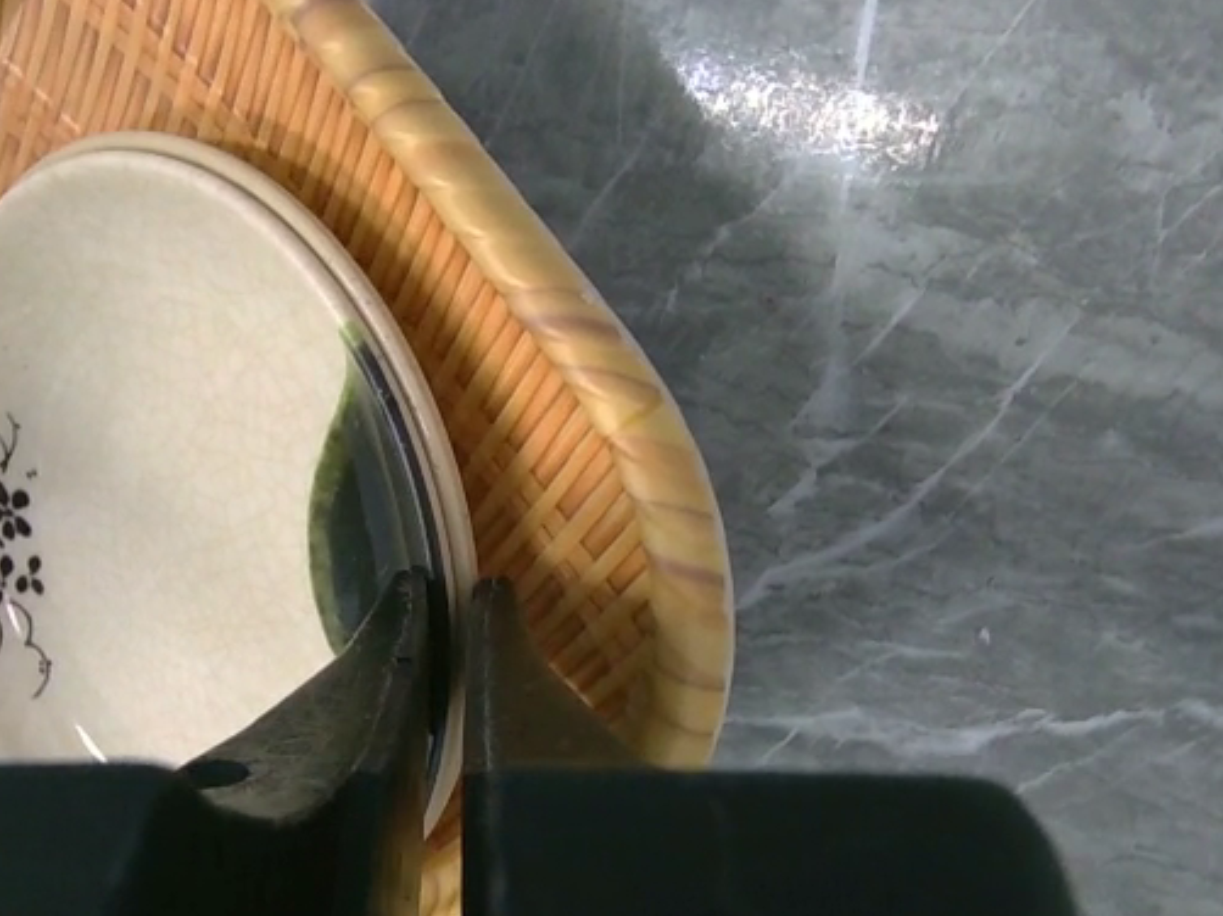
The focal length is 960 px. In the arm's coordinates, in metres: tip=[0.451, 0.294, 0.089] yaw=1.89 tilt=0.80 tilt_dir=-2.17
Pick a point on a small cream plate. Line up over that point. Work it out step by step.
Small cream plate: at (181, 444)
Going straight down, the gripper lands at: (641, 486)
Error right in the picture ≈ -0.070 m
Error up in the picture ≈ 0.014 m
Picture right, in the arm's axes = (cos(yaw), sin(yaw)) = (cos(1.89), sin(1.89)) = (-0.314, 0.949)
Picture up, in the arm's axes = (-sin(yaw), cos(yaw)) = (-0.949, -0.314)
Move = error right · picture right + error up · picture up = -0.070 · (-0.314, 0.949) + 0.014 · (-0.949, -0.314) = (0.009, -0.071) m
Target = tip + move = (0.451, 0.294) + (0.009, -0.071) = (0.460, 0.223) m
Distance to move = √(0.009² + (-0.071)²) = 0.072 m
Lined up before the move (within 0.02 m)? 0.072 ≥ 0.02, so no
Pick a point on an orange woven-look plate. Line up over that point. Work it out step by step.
Orange woven-look plate: at (191, 18)
Going straight down, the gripper lands at: (641, 486)
Error right in the picture ≈ -0.057 m
Error up in the picture ≈ 0.089 m
Picture right, in the arm's axes = (cos(yaw), sin(yaw)) = (cos(1.89), sin(1.89)) = (-0.314, 0.949)
Picture up, in the arm's axes = (-sin(yaw), cos(yaw)) = (-0.949, -0.314)
Move = error right · picture right + error up · picture up = -0.057 · (-0.314, 0.949) + 0.089 · (-0.949, -0.314) = (-0.067, -0.082) m
Target = tip + move = (0.451, 0.294) + (-0.067, -0.082) = (0.384, 0.212) m
Distance to move = √((-0.067)² + (-0.082)²) = 0.106 m
Lined up before the move (within 0.02 m)? 0.106 ≥ 0.02, so no
